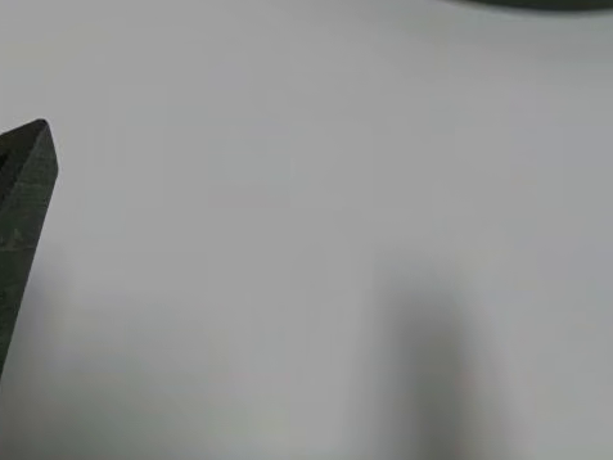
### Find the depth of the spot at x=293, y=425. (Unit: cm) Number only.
19.2

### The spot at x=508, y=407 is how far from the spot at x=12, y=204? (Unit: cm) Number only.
13.5

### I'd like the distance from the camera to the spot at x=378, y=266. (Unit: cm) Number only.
22.2

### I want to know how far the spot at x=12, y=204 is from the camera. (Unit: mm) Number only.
112

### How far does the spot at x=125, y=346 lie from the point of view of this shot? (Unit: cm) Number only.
19.8

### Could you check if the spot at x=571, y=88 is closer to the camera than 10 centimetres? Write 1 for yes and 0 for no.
0

